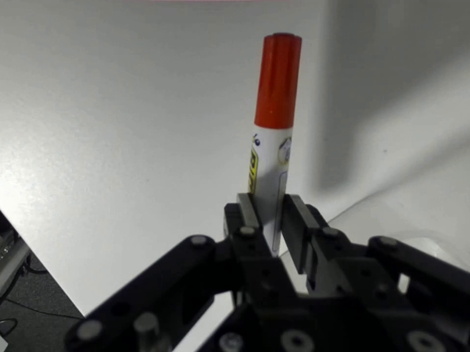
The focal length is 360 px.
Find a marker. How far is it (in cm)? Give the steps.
Location: (272, 133)
Endpoints: (252, 141), (290, 145)
Apparent size = √((290 - 252)² + (145 - 141)²) = 38 px
Real size ≈ 1.6 cm
Depth = focal length · real size / apparent size = 360 · 1.6 / 38 = 15.2 cm
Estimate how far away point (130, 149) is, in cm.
22.2
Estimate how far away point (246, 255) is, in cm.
11.6
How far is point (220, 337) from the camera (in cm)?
8.8
